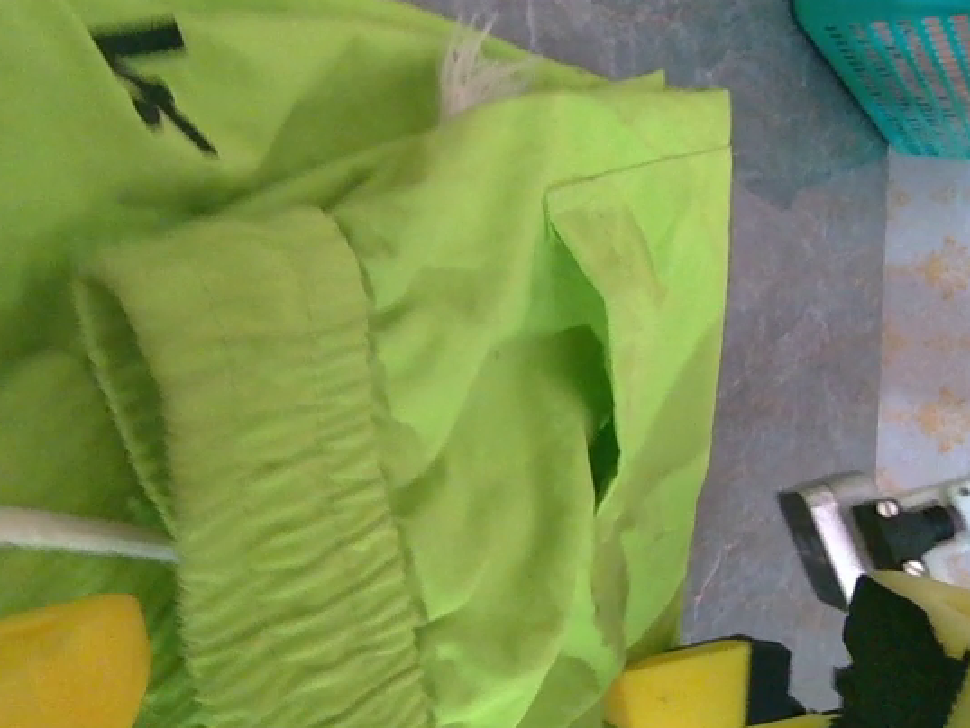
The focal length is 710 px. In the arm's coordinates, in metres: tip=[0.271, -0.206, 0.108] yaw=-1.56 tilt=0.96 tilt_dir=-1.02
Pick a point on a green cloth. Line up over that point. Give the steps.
Green cloth: pixel (386, 352)
Where the gripper would land: (167, 508)
Gap right in the image ~ 0.035 m
Gap up in the image ~ 0.034 m
Image right, in the arm's axes = (cos(yaw), sin(yaw)) = (cos(-1.56), sin(-1.56)) = (0.011, -1.000)
Image up, in the arm's axes = (-sin(yaw), cos(yaw)) = (1.000, 0.011)
Move = gap right * image right + gap up * image up = 0.035 * (0.011, -1.000) + 0.034 * (1.000, 0.011) = (0.034, -0.035) m
Target = tip + move = (0.271, -0.206) + (0.034, -0.035) = (0.305, -0.241) m
Length of the move = sqrt(0.034**2 + (-0.035)**2) = 0.049 m
Lined up to begin with (within 0.02 m)? 0.049 >= 0.02, so no
